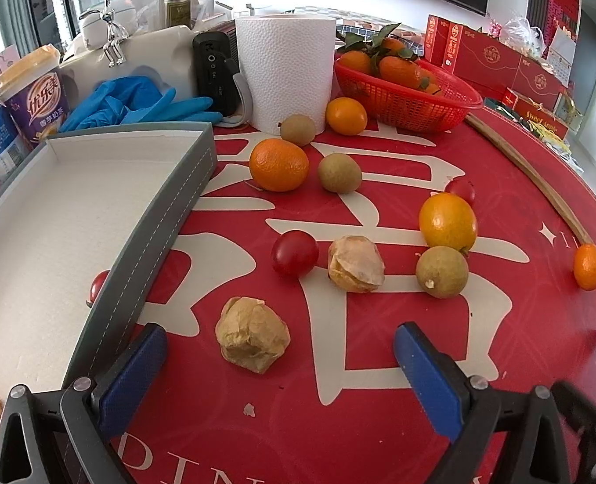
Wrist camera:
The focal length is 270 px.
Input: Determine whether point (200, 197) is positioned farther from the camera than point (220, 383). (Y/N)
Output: Y
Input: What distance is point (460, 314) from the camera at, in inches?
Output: 5 in
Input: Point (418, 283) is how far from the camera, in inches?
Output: 5 in
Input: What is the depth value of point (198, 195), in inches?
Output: 6 in
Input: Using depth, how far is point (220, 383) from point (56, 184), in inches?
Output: 9 in
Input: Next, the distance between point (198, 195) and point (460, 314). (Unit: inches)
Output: 7 in
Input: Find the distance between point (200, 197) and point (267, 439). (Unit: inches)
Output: 6 in
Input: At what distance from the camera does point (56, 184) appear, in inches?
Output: 7 in
